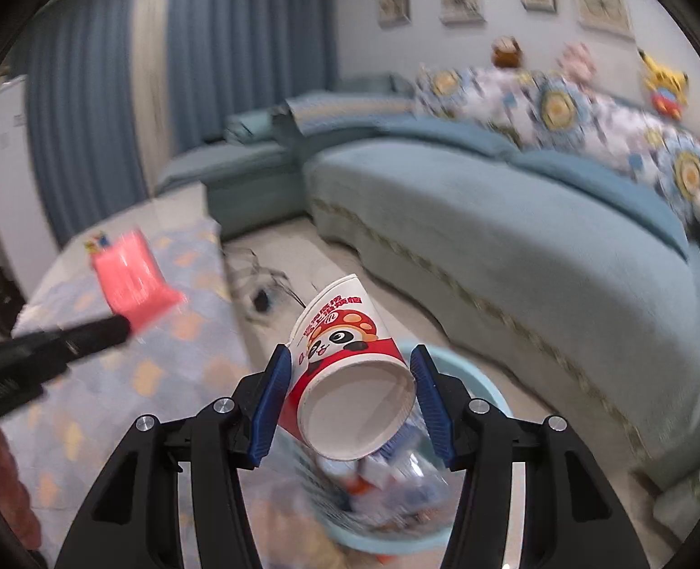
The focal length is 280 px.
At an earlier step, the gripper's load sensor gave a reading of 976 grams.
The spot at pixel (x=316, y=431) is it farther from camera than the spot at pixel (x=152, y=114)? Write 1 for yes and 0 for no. 0
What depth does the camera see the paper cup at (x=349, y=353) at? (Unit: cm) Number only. 9.8
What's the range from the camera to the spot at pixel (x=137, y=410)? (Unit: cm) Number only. 21.1
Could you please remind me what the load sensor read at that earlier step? 976 grams
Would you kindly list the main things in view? Sofa, cushions, plush toys, curtains, covered table, paper cup, bin, cables, framed pictures, gripper
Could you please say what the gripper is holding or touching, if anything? The gripper is holding a red and white paper cup with a cartoon panda on it.
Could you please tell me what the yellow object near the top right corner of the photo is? It is a yellow Pikachu-like plush toy sitting on top of the sofa back.
